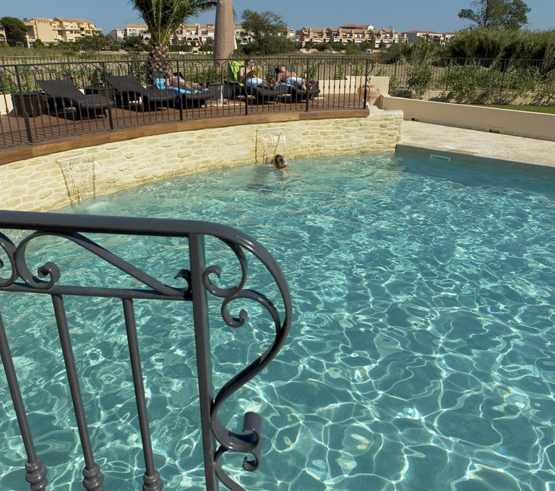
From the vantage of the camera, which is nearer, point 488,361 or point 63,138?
point 488,361

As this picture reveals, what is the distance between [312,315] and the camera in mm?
5883

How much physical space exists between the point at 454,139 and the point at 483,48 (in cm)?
1250

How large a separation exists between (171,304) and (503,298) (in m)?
4.44

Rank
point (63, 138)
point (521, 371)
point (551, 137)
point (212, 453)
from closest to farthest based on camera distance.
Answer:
point (212, 453) → point (521, 371) → point (63, 138) → point (551, 137)

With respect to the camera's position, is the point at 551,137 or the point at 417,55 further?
the point at 417,55

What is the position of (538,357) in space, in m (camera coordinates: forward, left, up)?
(5.14, -2.88, -1.24)

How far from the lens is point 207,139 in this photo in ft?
37.3

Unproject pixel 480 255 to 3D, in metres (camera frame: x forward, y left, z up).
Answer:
(7.54, -3.28, -0.17)

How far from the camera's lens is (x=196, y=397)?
182 inches

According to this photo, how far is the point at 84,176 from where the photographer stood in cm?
937

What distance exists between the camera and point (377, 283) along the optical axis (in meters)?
6.66

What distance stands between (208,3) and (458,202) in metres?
12.5

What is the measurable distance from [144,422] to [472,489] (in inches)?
126

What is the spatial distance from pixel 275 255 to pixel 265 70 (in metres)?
14.4

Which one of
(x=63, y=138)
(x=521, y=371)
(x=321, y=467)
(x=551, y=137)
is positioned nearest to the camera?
(x=321, y=467)

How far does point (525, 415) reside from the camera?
4379 mm

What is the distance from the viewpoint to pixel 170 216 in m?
8.80

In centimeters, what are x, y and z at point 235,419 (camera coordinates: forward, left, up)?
(433, 39, -161)

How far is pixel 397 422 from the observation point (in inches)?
169

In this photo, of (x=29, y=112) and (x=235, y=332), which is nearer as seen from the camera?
(x=235, y=332)

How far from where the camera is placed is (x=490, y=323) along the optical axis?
577cm

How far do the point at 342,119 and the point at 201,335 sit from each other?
41.3 ft
